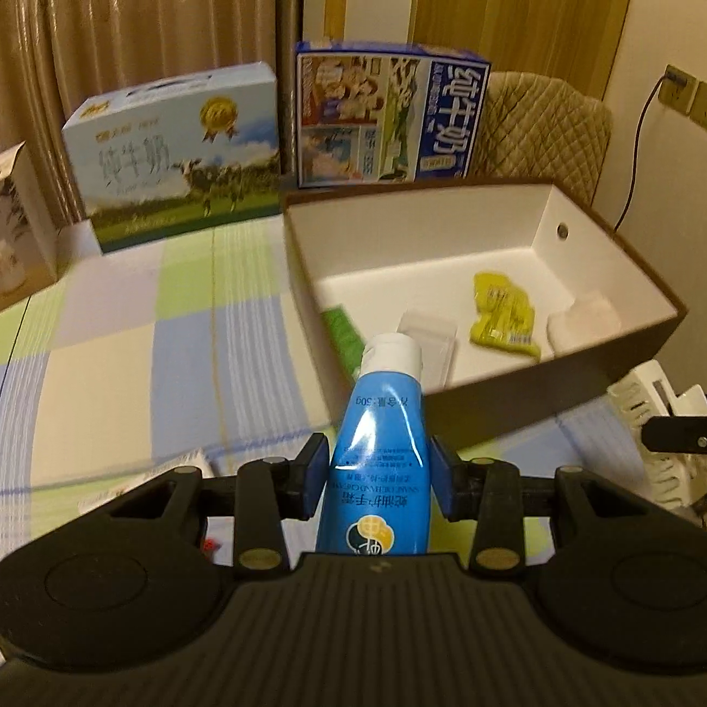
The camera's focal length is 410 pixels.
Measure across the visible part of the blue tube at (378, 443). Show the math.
Actual size: about 3.3 cm
Edge pixels: (336, 441), (427, 447)
Size in the image = sqrt((427 - 336)^2 + (447 - 441)^2) = 91 px
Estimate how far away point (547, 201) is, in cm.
48.0
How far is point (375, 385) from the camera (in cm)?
16.0
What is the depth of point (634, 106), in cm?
64.4
